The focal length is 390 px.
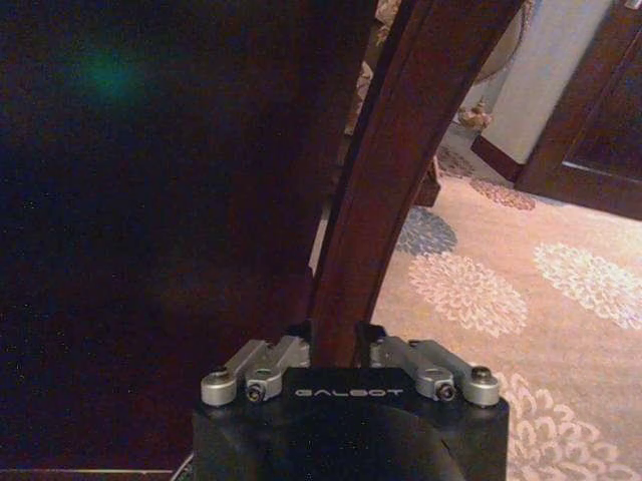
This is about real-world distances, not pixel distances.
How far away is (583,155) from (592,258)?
22.99 inches

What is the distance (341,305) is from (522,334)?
0.737 meters

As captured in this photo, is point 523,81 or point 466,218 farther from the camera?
point 523,81

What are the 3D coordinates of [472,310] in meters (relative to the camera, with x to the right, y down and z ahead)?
(0.399, 0.172, 1.000)

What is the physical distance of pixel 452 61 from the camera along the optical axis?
27.4 cm

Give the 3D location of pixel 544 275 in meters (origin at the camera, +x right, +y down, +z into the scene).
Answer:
(0.720, 0.102, 1.234)

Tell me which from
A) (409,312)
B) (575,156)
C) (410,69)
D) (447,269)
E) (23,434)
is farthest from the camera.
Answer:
(575,156)

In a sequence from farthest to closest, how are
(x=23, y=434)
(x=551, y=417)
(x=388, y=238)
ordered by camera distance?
(x=551, y=417), (x=23, y=434), (x=388, y=238)

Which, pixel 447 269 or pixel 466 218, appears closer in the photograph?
pixel 447 269

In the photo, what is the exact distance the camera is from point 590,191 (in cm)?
182.0

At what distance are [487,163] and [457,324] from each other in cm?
144.6

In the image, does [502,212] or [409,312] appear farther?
[502,212]

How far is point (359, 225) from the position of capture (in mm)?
375

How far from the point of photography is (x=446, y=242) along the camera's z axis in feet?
4.162

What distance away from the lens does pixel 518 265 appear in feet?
4.110

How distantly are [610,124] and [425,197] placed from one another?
1093mm

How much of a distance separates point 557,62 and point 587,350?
1.393m

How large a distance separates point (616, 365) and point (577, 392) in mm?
194

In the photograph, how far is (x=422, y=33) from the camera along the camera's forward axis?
25.7cm

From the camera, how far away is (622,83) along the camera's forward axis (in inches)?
62.23

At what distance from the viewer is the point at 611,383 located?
2.889 feet

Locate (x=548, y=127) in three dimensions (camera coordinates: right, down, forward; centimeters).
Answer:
(103.2, -51.5, 173.6)

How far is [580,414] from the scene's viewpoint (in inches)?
30.97
